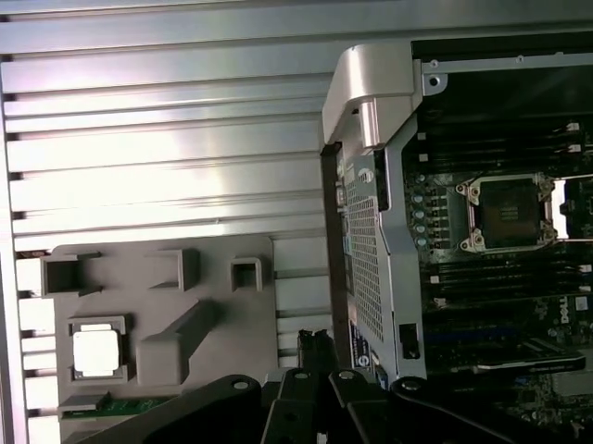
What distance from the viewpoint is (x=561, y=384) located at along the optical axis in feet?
1.167

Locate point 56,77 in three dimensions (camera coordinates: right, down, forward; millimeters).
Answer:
(-239, -153, 365)

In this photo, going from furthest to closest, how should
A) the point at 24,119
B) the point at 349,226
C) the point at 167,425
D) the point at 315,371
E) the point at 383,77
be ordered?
the point at 24,119, the point at 349,226, the point at 383,77, the point at 315,371, the point at 167,425

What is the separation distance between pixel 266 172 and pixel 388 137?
18.2 centimetres

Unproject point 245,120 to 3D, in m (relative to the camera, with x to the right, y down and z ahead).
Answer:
(-0.050, -0.109, 0.369)

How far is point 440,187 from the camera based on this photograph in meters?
0.354

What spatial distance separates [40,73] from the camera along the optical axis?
1.198 ft

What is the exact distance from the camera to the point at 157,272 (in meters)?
0.362

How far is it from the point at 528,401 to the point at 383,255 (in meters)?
0.281

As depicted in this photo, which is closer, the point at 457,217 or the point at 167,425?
the point at 167,425

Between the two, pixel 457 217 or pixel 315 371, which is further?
pixel 457 217

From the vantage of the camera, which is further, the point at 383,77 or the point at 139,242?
the point at 139,242

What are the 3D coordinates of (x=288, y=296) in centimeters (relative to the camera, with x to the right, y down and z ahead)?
(-0.6, 6.8, 37.0)

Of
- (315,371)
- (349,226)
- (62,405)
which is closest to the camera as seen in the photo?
(315,371)

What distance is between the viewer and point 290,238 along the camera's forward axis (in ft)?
1.217

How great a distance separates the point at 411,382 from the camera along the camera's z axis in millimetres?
108

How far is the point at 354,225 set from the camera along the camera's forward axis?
0.295 metres

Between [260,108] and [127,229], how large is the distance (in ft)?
0.594

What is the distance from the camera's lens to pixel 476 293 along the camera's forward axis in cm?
35.4

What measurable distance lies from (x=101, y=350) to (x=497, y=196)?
1.340 feet

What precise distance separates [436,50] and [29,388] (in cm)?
46.2

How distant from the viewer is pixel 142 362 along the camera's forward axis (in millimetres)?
223

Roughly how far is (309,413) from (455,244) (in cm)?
30.9
